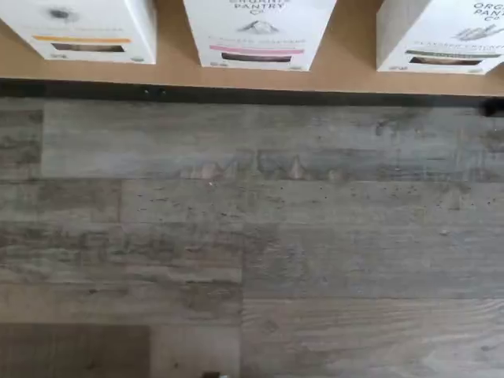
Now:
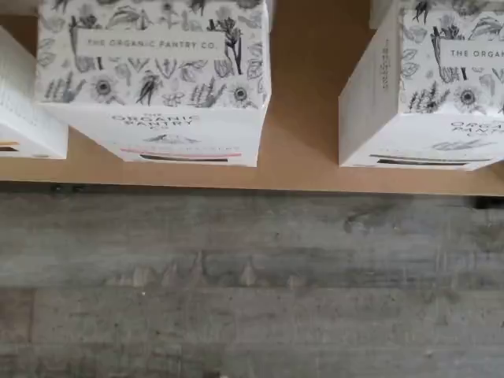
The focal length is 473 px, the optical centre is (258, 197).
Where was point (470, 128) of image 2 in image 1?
[487, 11]
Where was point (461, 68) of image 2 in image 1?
out of view
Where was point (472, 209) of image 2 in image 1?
[482, 116]
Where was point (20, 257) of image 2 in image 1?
[108, 154]
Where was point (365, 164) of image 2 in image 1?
[398, 67]
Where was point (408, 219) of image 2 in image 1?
[428, 124]
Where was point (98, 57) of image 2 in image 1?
out of view
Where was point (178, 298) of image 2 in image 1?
[239, 187]
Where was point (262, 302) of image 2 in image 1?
[307, 191]
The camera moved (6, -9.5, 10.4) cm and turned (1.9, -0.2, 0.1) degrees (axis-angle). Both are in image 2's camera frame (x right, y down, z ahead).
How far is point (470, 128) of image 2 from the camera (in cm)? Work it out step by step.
Match in image 1: (487, 11)
Lens distortion: small
With the camera's turn undone = (487, 11) rotated by (-1.9, 0.2, -0.1) degrees = (486, 28)
Shift in y = 28 - 128 = -100 px
Pixels from centre = 28 - 197 = -169 px
Depth = (focal length * move down - pixels from centre * move ahead) / shift = (473 * (-9.5) - (-169) * 10.4) / (-100) = (-4493.5 - (-1757.6)) / (-100) = -2735.9 / (-100) = 27.4 cm
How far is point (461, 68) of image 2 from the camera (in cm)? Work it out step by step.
Match in image 1: out of view, so can't triangulate
Depth ~ 24.9 cm
